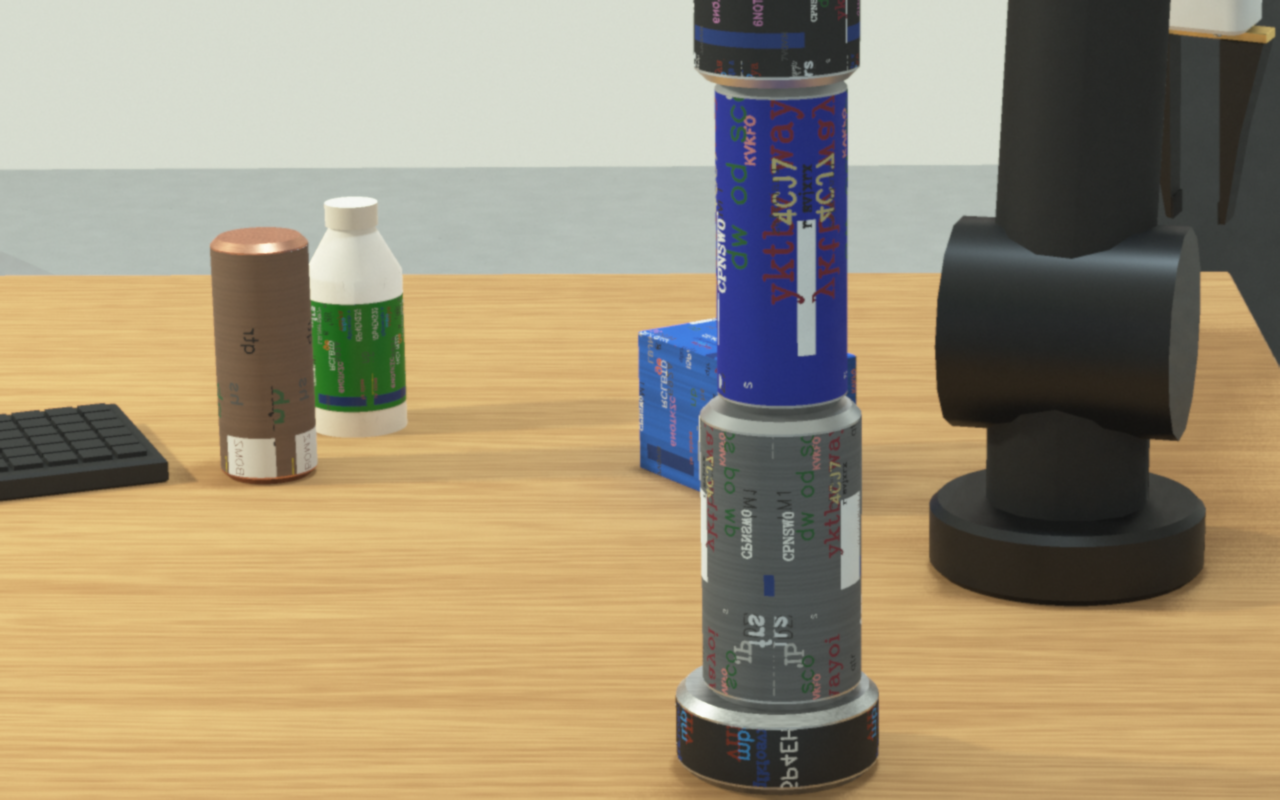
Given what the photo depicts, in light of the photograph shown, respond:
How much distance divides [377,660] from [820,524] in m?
0.28

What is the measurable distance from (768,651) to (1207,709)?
22.4 cm

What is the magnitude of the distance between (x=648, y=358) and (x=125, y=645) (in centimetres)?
37.6

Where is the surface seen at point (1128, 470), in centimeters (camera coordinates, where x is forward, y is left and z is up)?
(159.7, -23.7, -3.4)

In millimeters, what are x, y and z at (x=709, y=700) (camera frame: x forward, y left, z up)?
(1360, -29, -124)

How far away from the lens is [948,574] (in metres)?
1.61

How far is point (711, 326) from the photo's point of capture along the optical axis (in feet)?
5.93

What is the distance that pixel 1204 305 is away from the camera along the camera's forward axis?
7.123ft

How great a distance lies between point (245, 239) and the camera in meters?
1.78

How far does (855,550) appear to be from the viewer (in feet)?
4.41

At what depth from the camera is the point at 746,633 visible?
1339 millimetres

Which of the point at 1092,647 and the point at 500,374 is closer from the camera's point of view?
the point at 1092,647

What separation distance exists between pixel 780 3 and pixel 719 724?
29.6 centimetres

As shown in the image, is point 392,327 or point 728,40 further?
point 392,327

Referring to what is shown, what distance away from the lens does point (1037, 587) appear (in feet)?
5.17

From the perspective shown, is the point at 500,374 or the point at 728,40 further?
the point at 500,374

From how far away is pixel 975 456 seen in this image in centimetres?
183.2
